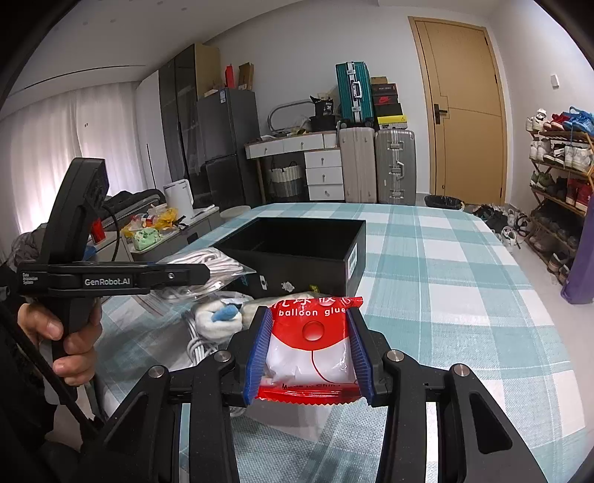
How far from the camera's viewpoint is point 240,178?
2.254 meters

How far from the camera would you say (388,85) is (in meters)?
1.520

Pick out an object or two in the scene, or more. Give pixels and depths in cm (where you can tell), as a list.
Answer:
- teal checked tablecloth [446,268]: 30.2 cm
- box [297,253]

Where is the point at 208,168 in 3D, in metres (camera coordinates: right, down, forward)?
(-1.175, -1.038, 2.351)

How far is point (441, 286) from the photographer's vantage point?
266 mm

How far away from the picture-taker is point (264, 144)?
2.027 metres

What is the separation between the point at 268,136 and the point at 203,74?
137.1cm

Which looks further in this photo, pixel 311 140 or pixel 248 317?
pixel 311 140

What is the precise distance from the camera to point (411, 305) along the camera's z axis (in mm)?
246

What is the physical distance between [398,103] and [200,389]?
2179 mm

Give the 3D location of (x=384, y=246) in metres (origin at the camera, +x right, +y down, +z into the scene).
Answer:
(0.135, -0.018, 0.387)

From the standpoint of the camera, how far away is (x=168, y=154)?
2.473 metres

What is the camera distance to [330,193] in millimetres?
2063

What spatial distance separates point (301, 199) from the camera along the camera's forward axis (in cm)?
227.0

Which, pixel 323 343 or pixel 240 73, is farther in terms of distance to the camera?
pixel 240 73

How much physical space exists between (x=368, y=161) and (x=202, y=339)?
1930 millimetres

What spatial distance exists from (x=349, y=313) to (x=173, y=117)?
329.2 cm

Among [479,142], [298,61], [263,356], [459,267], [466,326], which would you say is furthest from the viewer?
[298,61]
